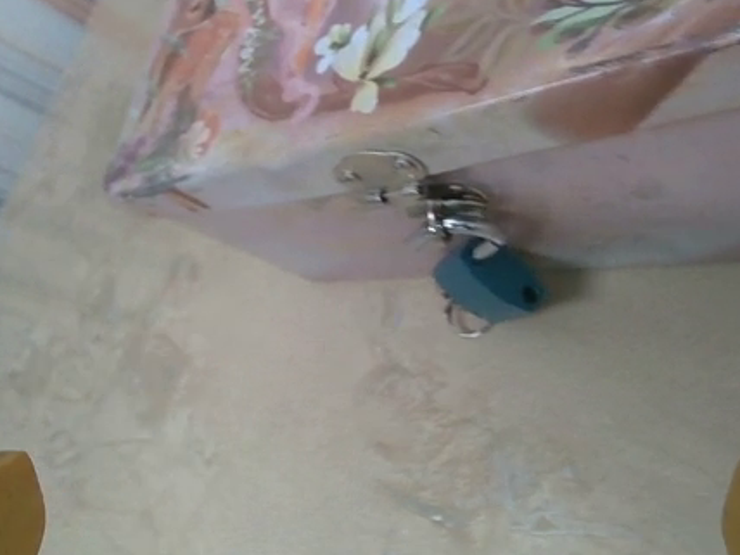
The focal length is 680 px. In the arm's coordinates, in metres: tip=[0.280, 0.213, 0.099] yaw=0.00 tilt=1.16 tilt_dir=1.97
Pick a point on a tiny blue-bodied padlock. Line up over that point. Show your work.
Tiny blue-bodied padlock: pixel (486, 279)
Where the gripper would land: (646, 546)
Error right in the image ≈ -0.017 m
Error up in the image ≈ 0.060 m
Image right, in the arm's axes = (cos(yaw), sin(yaw)) = (cos(0.00), sin(0.00)) = (1.000, 0.000)
Image up, in the arm's axes = (-sin(yaw), cos(yaw)) = (0.000, 1.000)
Move = error right × image right + error up × image up = -0.017 × (1.000, 0.000) + 0.060 × (0.000, 1.000) = (-0.017, 0.060) m
Target = tip + move = (0.280, 0.213) + (-0.017, 0.060) = (0.263, 0.273) m
Length of the move = √((-0.017)² + 0.060²) = 0.062 m
Already lined up (within 0.02 m)? 0.062 ≥ 0.02, so no
